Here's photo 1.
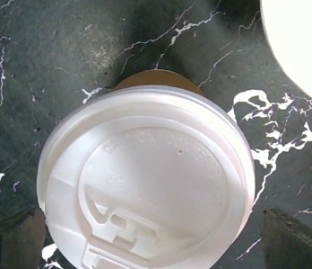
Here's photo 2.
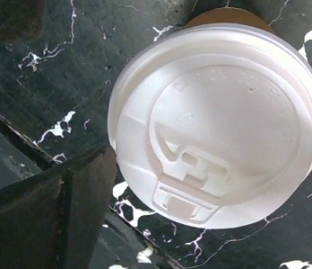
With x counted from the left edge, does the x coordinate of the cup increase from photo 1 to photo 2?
yes
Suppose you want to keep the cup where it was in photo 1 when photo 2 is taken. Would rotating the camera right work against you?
no
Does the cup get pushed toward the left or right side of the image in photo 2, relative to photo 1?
right
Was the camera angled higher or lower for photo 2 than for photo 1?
lower
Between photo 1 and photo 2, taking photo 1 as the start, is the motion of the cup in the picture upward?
yes
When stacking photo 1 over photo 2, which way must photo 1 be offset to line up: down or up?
up
